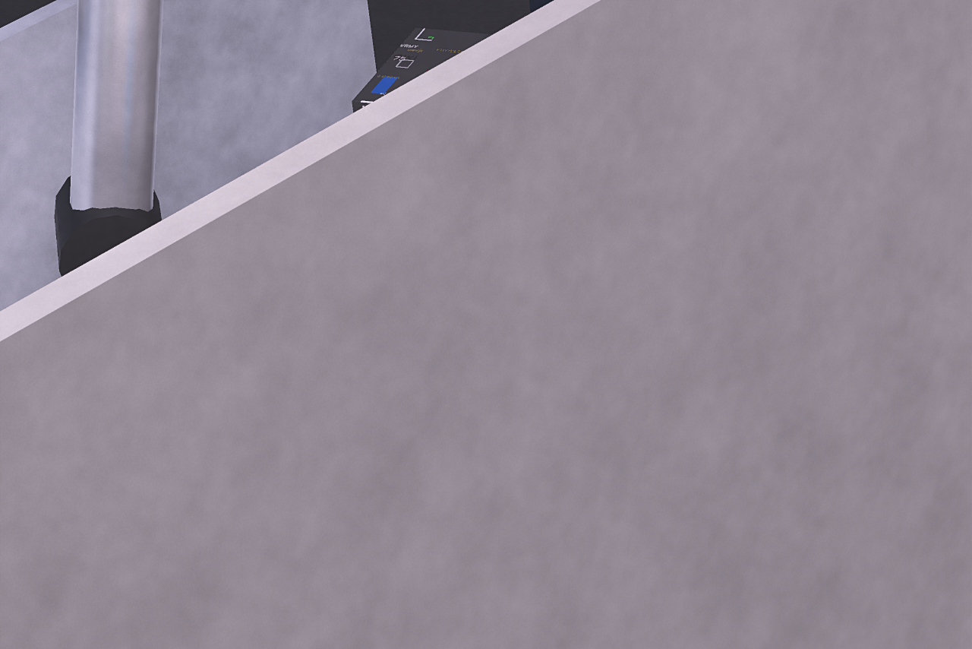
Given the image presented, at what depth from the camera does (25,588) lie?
1.480 meters

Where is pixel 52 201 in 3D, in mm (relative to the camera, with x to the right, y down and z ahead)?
(-371, -105, 2851)

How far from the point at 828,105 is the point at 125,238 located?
769mm

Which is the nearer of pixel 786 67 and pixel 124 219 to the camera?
pixel 786 67

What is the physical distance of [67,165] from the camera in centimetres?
285.1

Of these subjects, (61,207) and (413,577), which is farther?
(61,207)

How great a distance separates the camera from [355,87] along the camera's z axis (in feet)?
10.132

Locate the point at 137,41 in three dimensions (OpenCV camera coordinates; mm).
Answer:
(-249, -202, 2386)

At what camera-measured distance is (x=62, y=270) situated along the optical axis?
2452 mm

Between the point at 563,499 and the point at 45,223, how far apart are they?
1.189 m

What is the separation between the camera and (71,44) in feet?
9.234

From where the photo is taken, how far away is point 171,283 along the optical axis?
58.73 inches

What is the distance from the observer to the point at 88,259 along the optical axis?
245.1 cm

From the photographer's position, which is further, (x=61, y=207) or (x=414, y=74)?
(x=414, y=74)

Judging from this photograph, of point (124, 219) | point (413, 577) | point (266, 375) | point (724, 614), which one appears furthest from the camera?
point (124, 219)

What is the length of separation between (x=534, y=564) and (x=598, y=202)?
0.197m

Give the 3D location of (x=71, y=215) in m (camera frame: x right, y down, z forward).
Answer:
(-0.306, -0.080, 2.460)

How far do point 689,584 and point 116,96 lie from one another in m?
0.729

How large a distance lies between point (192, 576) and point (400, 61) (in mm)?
1196

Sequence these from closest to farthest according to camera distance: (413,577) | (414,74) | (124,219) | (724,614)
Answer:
(413,577) → (724,614) → (124,219) → (414,74)

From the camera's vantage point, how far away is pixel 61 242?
8.036 feet

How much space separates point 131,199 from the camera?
244.9 cm

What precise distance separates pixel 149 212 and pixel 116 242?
3.9 cm
